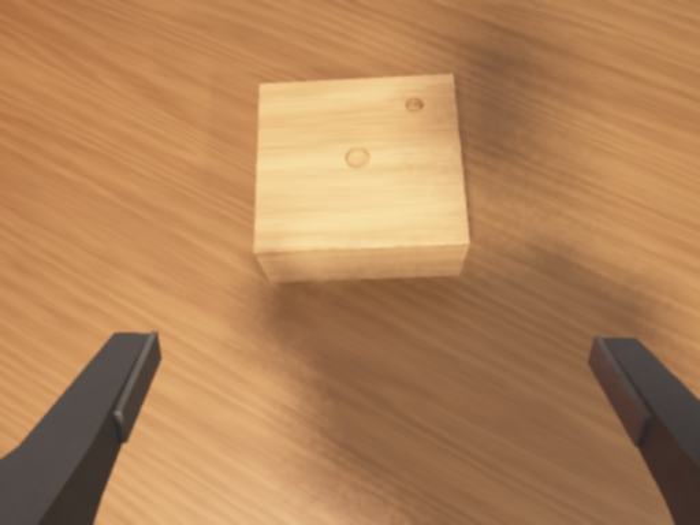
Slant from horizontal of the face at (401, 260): 90 degrees
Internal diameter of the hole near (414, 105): 0.3 inches
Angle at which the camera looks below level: 69 degrees
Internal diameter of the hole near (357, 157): 0.4 inches
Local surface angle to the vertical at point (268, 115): 90 degrees
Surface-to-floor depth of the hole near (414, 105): 0.2 inches
